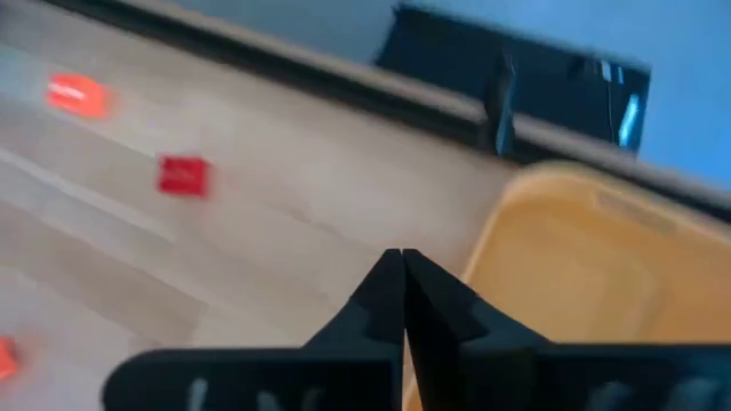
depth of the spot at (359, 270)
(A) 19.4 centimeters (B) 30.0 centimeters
(B) 30.0 centimeters
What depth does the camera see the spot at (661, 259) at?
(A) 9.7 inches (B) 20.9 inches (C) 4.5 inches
(A) 9.7 inches
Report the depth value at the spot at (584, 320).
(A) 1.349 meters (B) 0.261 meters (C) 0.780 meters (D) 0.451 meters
(B) 0.261 meters
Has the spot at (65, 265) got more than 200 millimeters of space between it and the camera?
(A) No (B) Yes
(B) Yes
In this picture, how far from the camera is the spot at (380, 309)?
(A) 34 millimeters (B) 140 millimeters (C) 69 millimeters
(C) 69 millimeters
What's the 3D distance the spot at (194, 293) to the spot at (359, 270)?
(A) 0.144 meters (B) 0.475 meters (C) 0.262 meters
(A) 0.144 meters
